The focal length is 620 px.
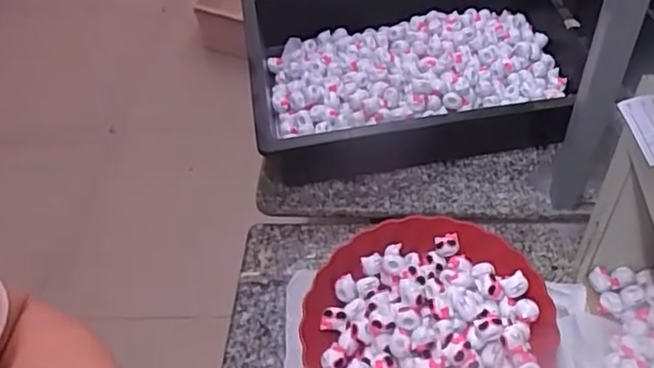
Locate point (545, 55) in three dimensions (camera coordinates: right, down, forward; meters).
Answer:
(0.325, -0.190, 0.880)

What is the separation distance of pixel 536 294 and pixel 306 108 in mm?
380

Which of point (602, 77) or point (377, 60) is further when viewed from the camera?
point (377, 60)

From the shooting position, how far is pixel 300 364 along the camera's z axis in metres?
0.60

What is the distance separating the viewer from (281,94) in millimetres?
865

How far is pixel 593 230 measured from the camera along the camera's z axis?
0.60 metres

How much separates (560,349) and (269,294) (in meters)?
0.31

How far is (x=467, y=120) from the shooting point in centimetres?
73.0

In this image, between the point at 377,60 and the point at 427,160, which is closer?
the point at 427,160

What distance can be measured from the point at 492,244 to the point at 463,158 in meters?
0.16

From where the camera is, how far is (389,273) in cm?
67.5

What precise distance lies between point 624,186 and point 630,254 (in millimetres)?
109

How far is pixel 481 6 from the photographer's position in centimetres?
94.5

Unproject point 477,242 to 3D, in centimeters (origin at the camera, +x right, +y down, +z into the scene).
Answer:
(16.8, 6.5, 68.1)

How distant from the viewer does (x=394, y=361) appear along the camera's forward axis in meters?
0.59

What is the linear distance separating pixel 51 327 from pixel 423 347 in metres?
0.33

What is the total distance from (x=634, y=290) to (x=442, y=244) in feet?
0.68

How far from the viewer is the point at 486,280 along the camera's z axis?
0.65 metres

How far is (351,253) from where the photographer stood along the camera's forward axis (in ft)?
2.23

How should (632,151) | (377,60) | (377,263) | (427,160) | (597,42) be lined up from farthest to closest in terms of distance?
(377,60) → (427,160) → (377,263) → (597,42) → (632,151)

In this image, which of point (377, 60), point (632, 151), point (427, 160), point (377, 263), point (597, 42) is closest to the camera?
point (632, 151)

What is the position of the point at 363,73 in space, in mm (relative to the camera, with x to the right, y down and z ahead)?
(53, -151, 843)

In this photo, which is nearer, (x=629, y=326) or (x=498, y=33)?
(x=629, y=326)
